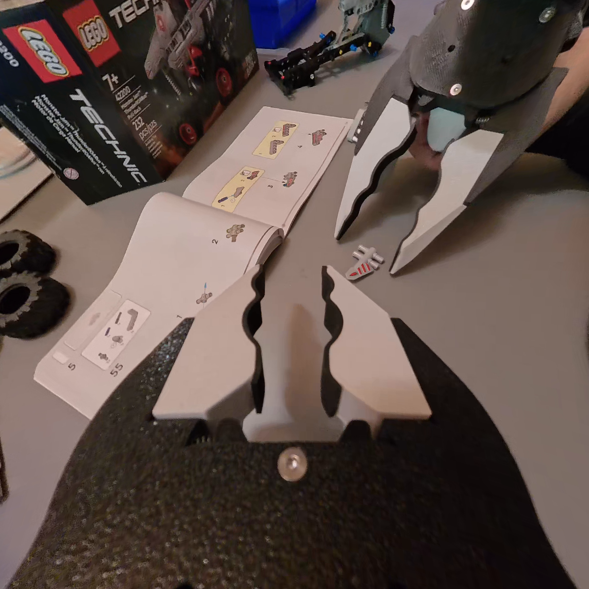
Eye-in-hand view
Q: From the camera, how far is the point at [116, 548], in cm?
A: 4 cm
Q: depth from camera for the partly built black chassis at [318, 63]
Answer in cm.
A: 33 cm
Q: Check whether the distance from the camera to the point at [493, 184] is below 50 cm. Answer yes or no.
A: yes
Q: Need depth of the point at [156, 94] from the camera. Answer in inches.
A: 10 in
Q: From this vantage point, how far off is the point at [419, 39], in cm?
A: 15 cm
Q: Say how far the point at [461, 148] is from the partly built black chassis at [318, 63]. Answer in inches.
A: 12 in
